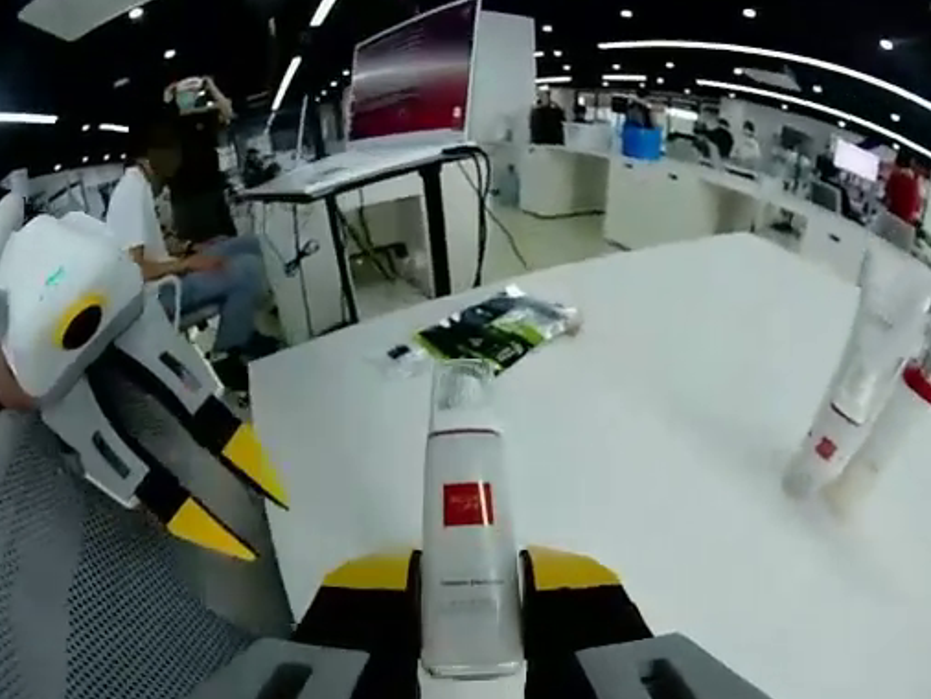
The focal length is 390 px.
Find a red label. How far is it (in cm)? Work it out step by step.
Pixel: (464, 499)
Edge pixels: (445, 505), (492, 503)
Apparent size = √((492 − 445)² + (505 − 503)²) = 47 px
Physical size ≈ 1.4 cm
Depth = focal length × physical size / apparent size = 390 × 1.4 / 47 = 11.6 cm
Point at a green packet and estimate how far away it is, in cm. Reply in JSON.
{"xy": [501, 328], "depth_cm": 40.4}
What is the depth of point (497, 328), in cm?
40.5
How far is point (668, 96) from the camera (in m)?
3.871
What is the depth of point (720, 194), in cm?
209.0
